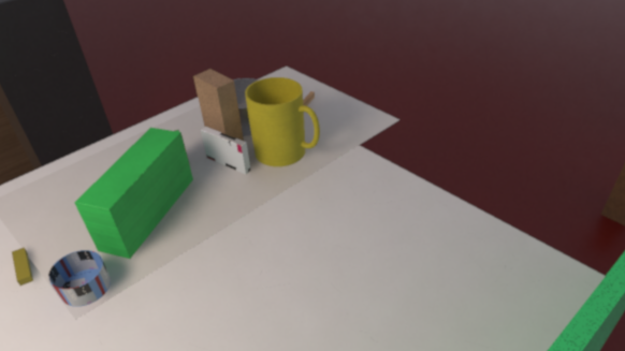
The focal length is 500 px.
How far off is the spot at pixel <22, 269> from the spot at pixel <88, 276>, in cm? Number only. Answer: 9.4
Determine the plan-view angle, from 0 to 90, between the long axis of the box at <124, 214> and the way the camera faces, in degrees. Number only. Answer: 20
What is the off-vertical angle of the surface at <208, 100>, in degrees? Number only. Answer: 0
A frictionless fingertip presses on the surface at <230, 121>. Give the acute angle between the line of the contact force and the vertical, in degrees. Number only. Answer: 90
